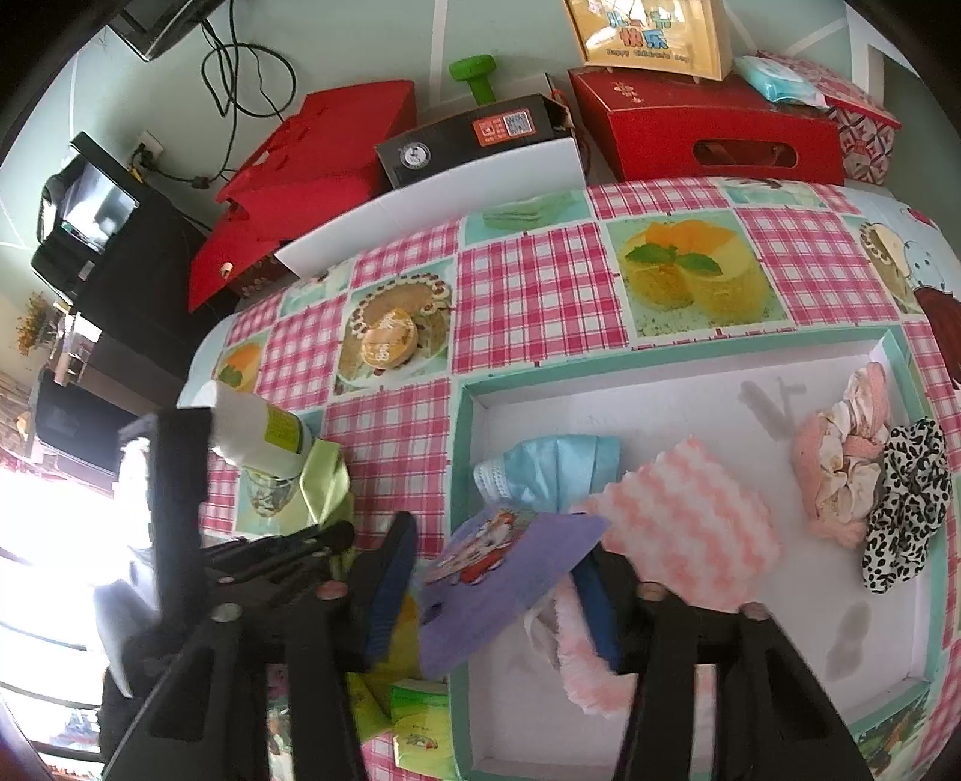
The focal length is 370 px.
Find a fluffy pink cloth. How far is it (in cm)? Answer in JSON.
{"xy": [695, 532], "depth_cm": 13.2}
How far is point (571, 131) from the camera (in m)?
0.278
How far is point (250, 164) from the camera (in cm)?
40.8
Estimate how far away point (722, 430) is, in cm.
17.5
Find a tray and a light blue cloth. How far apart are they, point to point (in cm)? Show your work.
Tray: at (515, 720), depth ≈ 15.6 cm
Light blue cloth: at (545, 473), depth ≈ 18.5 cm
Offset in the image plane ≈ 14.0 cm
Depth offset = 18.5 - 15.6 = 2.9 cm
Total distance = √(offset in the image plane² + depth offset²) = √(14.0² + 2.9²) = 14.3 cm
